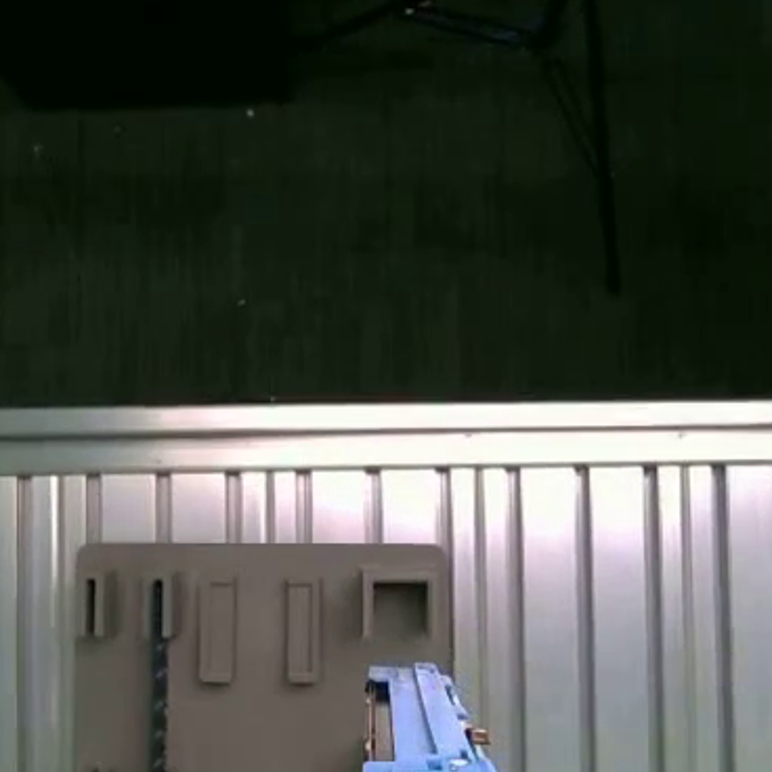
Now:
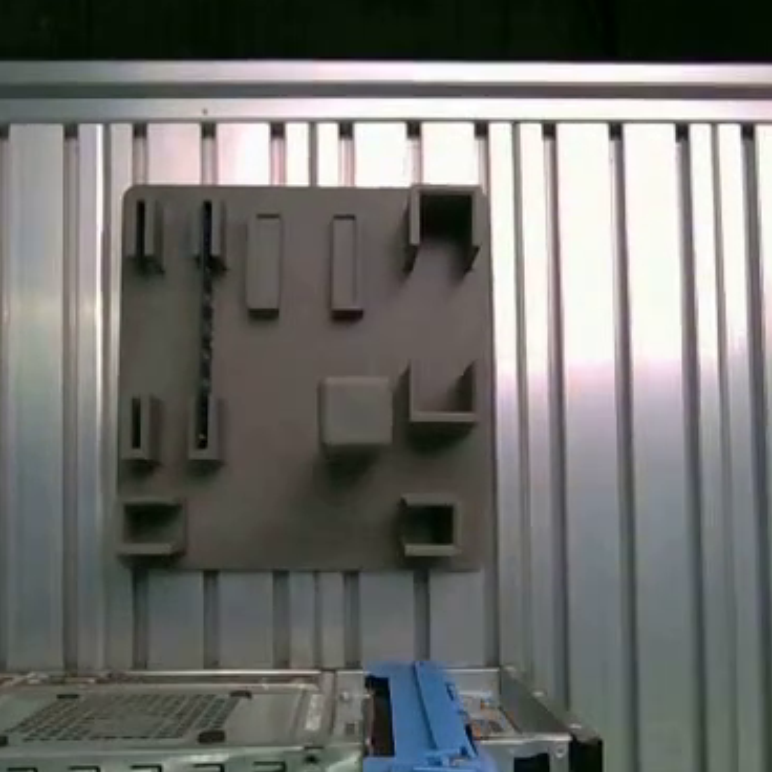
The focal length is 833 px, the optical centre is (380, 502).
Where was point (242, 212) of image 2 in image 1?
[196, 576]
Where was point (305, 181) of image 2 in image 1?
[261, 533]
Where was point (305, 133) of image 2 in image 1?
[261, 480]
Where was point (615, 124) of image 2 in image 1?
[581, 466]
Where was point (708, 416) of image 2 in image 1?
[673, 771]
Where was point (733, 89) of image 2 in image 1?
[705, 426]
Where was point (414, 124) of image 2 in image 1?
[373, 470]
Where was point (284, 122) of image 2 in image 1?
[240, 471]
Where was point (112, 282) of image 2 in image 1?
[66, 639]
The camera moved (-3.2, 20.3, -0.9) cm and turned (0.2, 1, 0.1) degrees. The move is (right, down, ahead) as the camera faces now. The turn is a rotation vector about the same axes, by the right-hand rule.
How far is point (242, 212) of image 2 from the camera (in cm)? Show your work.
In image 1: (196, 576)
Lens distortion: small
Corrected for the turn = (196, 576) rotated by (-0.2, -1, -0.1) degrees = (181, 580)
Parallax in y = 580 − 212 = 368 px
Pixels from centre = 580 − 502 = 78 px
Depth = (focal length × move down − pixels from centre × move ahead) ÷ parallax = (833 × 20.3 − 78 × (-0.9)) ÷ 368 = (16909.9 − (-70.2)) ÷ 368 = 16980.1 ÷ 368 = 46.1 cm
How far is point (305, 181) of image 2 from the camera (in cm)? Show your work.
In image 1: (261, 533)
Lens distortion: small
Corrected for the turn = (261, 533) rotated by (-0.2, -1, -0.1) degrees = (246, 536)
Parallax in y = 536 − 181 = 355 px
Pixels from centre = 536 − 502 = 34 px
Depth = (focal length × move down − pixels from centre × move ahead) ÷ parallax = (833 × 20.3 − 34 × (-0.9)) ÷ 355 = (16909.9 − (-30.6)) ÷ 355 = 16940.5 ÷ 355 = 47.7 cm
